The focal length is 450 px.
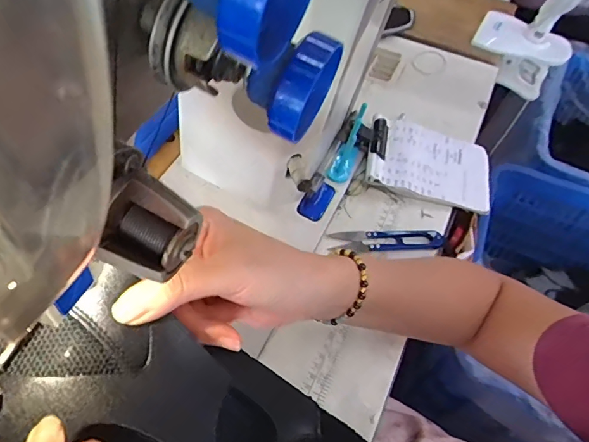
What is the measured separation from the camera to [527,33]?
29.02 inches

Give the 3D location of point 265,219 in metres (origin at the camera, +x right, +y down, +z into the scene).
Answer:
(-0.031, -0.002, 0.471)

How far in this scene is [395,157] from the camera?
0.538 m

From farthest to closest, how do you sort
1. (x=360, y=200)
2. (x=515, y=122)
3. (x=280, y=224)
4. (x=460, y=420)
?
1. (x=515, y=122)
2. (x=460, y=420)
3. (x=360, y=200)
4. (x=280, y=224)

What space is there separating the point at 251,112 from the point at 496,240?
0.847m

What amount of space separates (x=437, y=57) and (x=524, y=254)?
55.0 centimetres

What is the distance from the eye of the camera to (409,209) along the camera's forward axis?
0.516 m

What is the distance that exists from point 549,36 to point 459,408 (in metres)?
0.619

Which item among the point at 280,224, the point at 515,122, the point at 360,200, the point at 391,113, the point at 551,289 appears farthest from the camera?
the point at 551,289

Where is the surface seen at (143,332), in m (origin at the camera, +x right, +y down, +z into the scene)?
(-0.071, 0.052, 0.212)

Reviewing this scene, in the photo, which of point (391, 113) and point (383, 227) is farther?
point (391, 113)

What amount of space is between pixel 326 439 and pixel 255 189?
0.241 meters

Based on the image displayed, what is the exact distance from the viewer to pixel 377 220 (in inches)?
19.85

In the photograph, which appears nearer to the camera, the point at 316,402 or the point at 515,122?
the point at 316,402

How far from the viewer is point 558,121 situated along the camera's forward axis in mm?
1290

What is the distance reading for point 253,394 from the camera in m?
0.367

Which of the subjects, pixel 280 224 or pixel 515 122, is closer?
pixel 280 224

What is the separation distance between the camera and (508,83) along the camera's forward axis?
75.8 cm

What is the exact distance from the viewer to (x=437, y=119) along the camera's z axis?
649 mm

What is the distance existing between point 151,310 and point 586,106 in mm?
1431

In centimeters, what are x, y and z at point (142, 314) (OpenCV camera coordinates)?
(-7.0, 4.3, 20.8)

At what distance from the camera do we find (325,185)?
52.2 cm

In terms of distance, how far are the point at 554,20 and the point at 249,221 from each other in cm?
58.4
